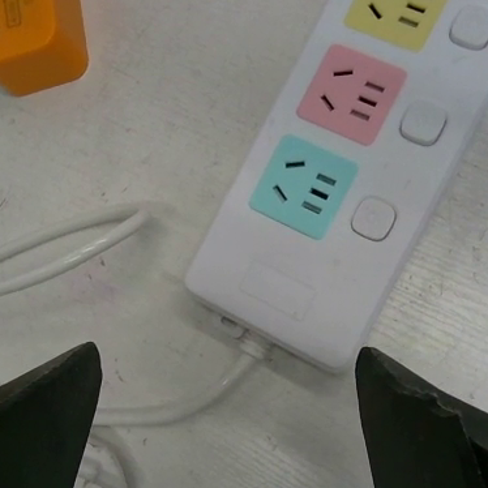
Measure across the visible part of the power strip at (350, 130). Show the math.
Physical size ≈ 7.6 cm
Edge pixels: (281, 94), (448, 181)
Size in the image = √((448 − 281)² + (181 − 94)²) = 188 px
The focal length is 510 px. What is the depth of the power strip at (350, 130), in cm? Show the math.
Depth = focal length × physical size ÷ size in the image = 510 × 7.6 ÷ 188 = 20.6 cm
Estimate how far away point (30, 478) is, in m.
0.104
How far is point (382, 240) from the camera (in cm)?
19.8
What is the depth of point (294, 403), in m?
0.230
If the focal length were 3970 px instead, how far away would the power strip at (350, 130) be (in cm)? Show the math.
Depth = focal length × physical size ÷ size in the image = 3970 × 7.6 ÷ 188 = 160.5 cm
